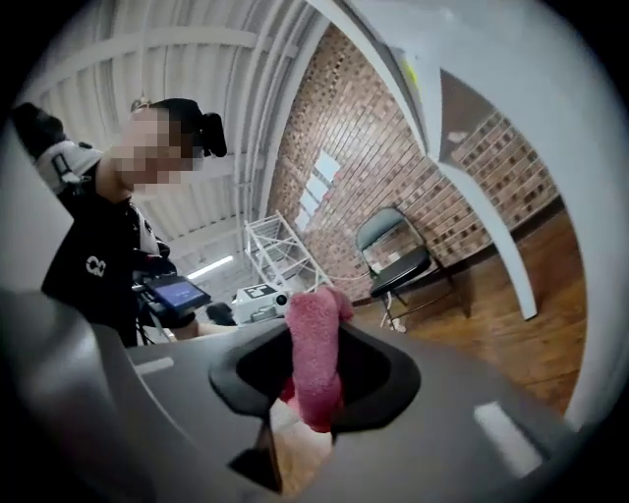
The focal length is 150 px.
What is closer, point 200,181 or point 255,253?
point 200,181

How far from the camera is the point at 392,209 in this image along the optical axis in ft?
3.337

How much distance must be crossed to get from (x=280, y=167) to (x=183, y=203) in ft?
6.246

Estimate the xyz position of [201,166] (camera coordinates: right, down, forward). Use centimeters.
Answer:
(-172.3, -119.1, 167.7)

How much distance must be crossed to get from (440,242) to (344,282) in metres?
1.318

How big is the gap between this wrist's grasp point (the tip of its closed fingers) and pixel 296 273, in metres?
2.871

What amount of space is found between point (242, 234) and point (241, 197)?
1111mm

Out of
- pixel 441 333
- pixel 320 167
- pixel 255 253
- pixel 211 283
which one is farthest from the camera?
pixel 211 283

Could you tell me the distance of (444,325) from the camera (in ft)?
2.054

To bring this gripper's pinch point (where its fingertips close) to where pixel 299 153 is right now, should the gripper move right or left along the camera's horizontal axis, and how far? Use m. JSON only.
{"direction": "left", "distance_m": 0.242}

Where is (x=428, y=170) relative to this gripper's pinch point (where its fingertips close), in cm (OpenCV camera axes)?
(76.7, -59.1, 72.0)

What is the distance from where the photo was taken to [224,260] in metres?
3.375

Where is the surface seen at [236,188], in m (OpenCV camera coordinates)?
(-1.381, -0.990, 2.178)

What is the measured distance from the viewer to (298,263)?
7.133 ft

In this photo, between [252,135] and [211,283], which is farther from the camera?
[211,283]

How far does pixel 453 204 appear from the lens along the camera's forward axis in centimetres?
79.5

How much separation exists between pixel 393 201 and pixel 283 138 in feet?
5.443

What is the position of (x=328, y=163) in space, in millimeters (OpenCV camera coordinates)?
(94, -869, 1410)

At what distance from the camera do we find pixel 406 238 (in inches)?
45.58

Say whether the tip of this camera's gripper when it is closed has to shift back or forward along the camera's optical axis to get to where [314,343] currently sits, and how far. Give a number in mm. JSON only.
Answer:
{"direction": "back", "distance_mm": 20}

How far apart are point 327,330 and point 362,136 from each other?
1.425 meters

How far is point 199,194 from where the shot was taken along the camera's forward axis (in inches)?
84.47

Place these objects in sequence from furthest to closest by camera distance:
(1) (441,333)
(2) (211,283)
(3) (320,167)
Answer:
(2) (211,283)
(3) (320,167)
(1) (441,333)

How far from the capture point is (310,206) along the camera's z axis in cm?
189.1

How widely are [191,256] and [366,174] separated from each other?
3.957 metres

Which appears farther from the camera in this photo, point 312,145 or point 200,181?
point 200,181

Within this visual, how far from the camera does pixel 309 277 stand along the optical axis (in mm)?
2655
